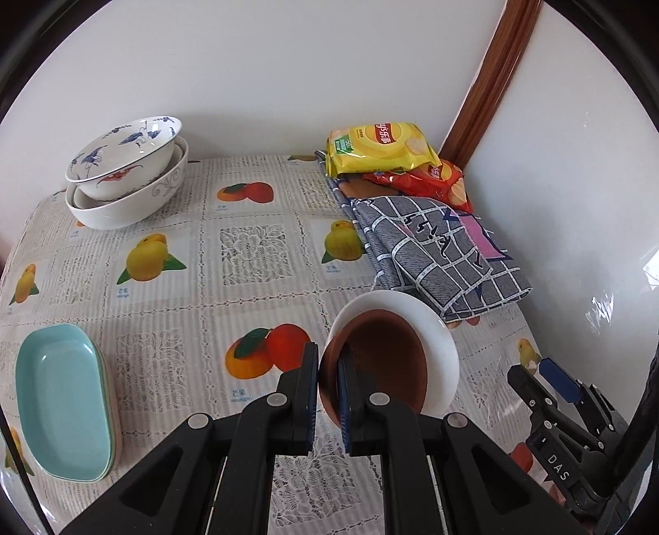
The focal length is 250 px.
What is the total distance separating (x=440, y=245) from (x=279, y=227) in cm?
22.2

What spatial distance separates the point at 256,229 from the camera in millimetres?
302

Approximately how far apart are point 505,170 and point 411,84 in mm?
282

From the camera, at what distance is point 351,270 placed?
30.5 cm

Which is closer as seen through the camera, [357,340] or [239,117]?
[357,340]

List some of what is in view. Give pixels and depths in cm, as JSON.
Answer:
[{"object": "round brown clay dish", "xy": [383, 366], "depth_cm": 14.0}]

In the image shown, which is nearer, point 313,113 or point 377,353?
point 377,353

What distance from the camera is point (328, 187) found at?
0.393m

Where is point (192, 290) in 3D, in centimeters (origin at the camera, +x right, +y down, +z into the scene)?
(-14.0, 0.4, 24.1)

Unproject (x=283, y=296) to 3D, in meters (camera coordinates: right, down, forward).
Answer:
(-0.044, 0.010, 0.265)

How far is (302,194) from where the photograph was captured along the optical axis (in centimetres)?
36.8

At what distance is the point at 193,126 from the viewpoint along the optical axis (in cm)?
32.7

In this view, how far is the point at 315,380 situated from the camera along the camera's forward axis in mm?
91

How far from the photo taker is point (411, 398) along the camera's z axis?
13.1 cm

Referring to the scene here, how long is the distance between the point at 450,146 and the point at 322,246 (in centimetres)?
48.4

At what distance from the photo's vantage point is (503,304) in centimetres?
32.4

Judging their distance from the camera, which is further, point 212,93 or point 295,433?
point 212,93

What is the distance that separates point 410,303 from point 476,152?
0.528m
